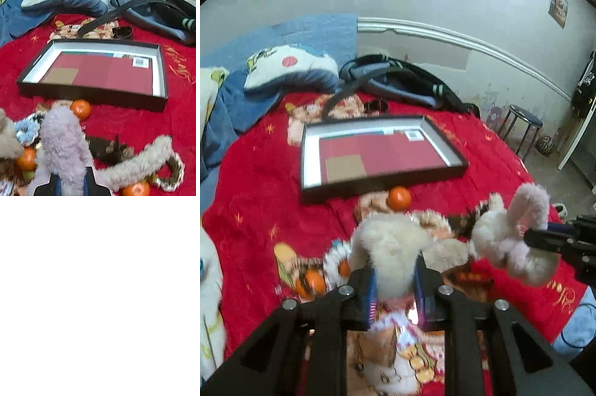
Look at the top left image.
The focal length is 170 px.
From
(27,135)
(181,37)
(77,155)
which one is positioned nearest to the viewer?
(77,155)

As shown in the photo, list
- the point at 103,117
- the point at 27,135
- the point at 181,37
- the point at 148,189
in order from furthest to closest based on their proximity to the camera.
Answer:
the point at 181,37
the point at 103,117
the point at 27,135
the point at 148,189

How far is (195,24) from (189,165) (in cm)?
42.7

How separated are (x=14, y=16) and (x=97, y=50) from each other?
1.305 ft

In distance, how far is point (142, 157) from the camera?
0.612 feet

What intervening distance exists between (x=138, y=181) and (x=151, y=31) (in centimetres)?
49.3

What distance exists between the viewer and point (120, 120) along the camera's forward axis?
286mm

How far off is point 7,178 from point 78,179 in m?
0.18

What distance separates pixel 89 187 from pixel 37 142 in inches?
6.78

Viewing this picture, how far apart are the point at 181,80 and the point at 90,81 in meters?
0.20

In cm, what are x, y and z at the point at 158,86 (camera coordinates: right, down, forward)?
(11.8, -2.4, 32.0)

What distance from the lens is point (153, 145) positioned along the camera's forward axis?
20.0cm

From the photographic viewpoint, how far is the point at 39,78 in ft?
1.21

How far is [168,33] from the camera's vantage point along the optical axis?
0.48 meters

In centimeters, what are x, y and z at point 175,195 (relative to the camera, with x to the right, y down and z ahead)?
(10.9, 12.2, 18.6)

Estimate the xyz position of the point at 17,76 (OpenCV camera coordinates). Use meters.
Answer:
(-0.204, -0.061, 0.407)

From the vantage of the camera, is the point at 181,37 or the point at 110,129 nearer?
the point at 110,129

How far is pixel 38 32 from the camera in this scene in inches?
23.24

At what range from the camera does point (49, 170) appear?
0.10 metres

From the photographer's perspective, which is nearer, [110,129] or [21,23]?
[110,129]

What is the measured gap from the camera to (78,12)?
2.068 feet

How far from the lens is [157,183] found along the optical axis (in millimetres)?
194
